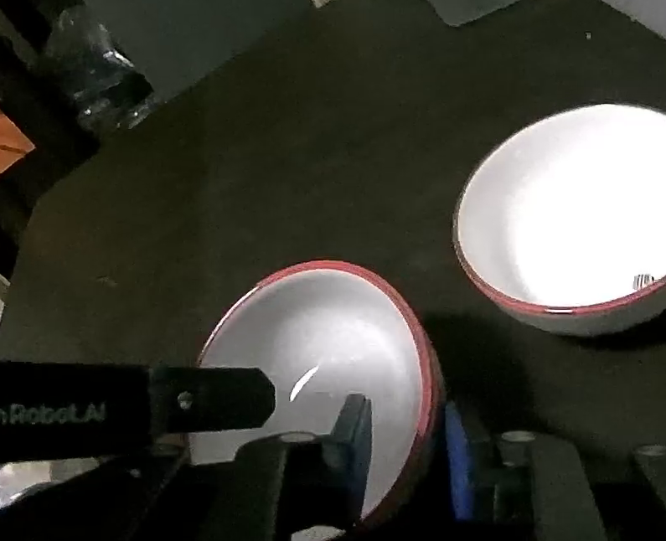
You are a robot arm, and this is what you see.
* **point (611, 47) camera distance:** 27.0 cm.
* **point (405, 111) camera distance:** 32.2 cm.
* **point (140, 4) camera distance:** 102.5 cm.
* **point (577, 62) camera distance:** 27.5 cm.
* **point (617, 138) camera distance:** 18.5 cm.
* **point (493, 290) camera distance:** 17.2 cm.
